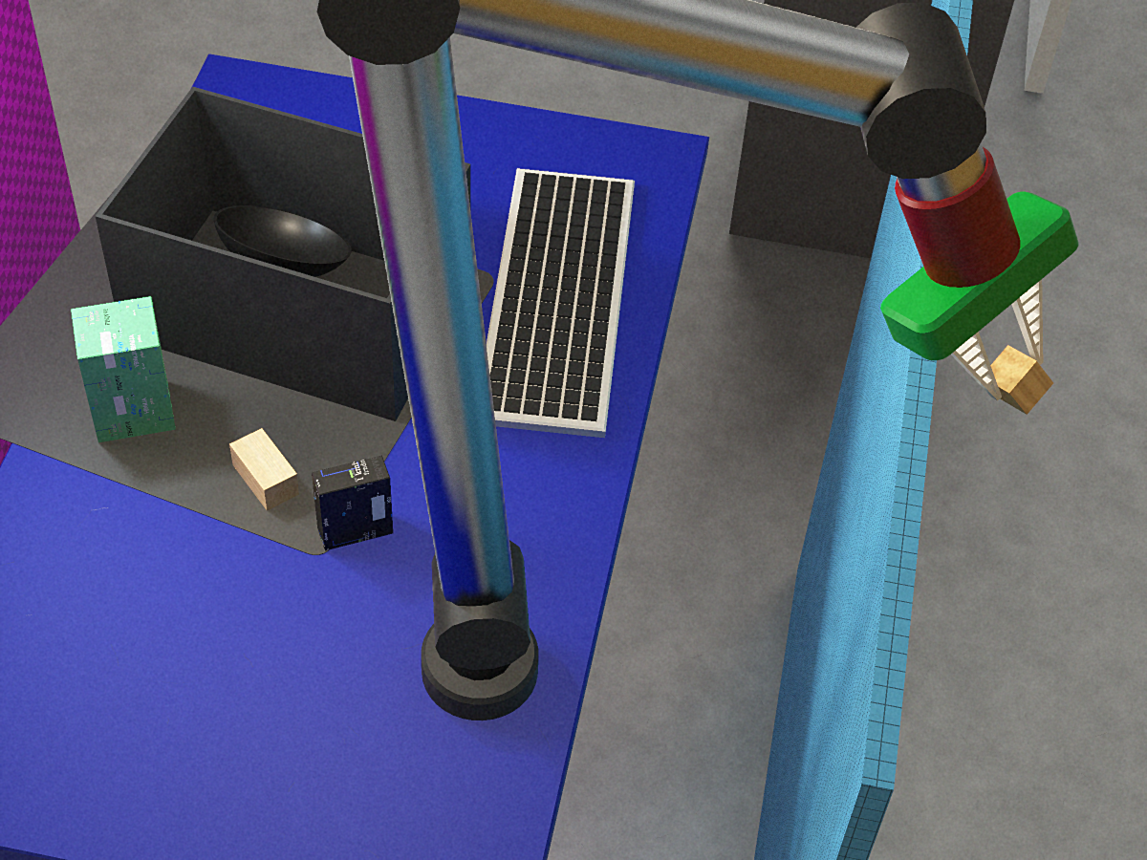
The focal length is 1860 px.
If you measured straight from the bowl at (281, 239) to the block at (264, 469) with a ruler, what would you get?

about 0.29 m

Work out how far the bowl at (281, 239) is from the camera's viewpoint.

about 1.92 m

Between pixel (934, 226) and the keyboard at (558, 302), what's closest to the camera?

pixel (934, 226)

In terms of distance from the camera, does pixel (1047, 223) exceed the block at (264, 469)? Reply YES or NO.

NO

